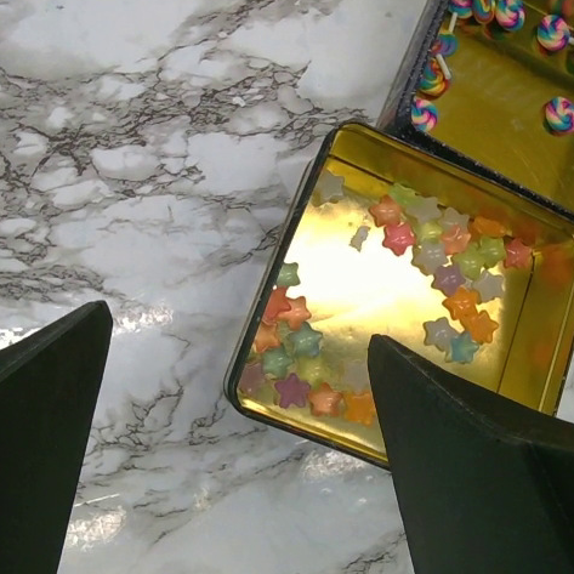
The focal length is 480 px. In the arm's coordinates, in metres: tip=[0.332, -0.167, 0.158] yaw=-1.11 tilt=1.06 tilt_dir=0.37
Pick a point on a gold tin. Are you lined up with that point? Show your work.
Gold tin: at (348, 277)
Where the gripper would land if lowered vertically: (205, 359)
Error right in the image ≈ 0.089 m
Error up in the image ≈ 0.051 m
Image right, in the arm's axes = (cos(yaw), sin(yaw)) = (cos(-1.11), sin(-1.11)) = (0.445, -0.896)
Image up, in the arm's axes = (-sin(yaw), cos(yaw)) = (0.896, 0.445)
Move = error right * image right + error up * image up = 0.089 * (0.445, -0.896) + 0.051 * (0.896, 0.445) = (0.085, -0.057) m
Target = tip + move = (0.332, -0.167) + (0.085, -0.057) = (0.417, -0.224) m
Distance to move = sqrt(0.085^2 + (-0.057)^2) = 0.102 m
Lined up (within 0.02 m)? 0.102 >= 0.02, so no
